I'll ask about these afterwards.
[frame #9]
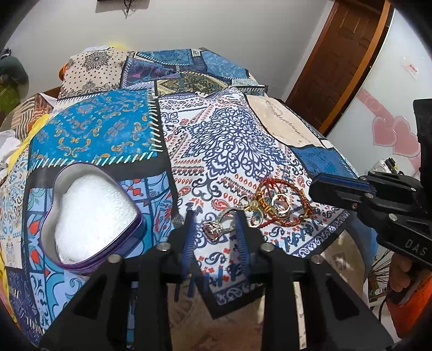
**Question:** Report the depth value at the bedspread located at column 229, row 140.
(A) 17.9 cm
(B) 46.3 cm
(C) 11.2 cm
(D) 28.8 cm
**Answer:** (A) 17.9 cm

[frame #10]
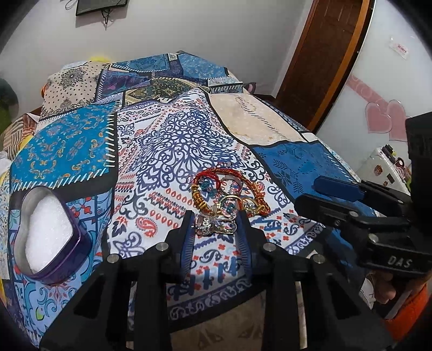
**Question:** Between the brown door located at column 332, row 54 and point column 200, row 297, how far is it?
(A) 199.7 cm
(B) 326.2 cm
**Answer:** (A) 199.7 cm

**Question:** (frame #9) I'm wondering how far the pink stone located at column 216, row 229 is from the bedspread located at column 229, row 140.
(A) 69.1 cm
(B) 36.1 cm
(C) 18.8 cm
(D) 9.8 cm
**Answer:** (D) 9.8 cm

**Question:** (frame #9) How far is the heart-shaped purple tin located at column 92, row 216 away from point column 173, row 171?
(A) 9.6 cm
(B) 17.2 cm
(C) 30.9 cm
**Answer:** (A) 9.6 cm

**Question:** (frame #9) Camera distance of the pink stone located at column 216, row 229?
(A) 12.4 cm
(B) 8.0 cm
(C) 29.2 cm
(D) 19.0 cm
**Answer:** (A) 12.4 cm

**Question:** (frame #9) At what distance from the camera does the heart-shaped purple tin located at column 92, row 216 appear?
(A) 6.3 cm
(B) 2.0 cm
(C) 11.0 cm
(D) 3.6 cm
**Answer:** (C) 11.0 cm

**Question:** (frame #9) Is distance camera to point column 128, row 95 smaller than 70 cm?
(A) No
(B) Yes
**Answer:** (B) Yes

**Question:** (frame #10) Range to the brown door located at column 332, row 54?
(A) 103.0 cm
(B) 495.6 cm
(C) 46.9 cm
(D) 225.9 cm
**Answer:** (A) 103.0 cm

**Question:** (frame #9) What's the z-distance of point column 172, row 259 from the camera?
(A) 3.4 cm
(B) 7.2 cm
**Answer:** (B) 7.2 cm

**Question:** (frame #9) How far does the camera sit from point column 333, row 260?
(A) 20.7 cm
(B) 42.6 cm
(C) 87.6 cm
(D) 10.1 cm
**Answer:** (D) 10.1 cm

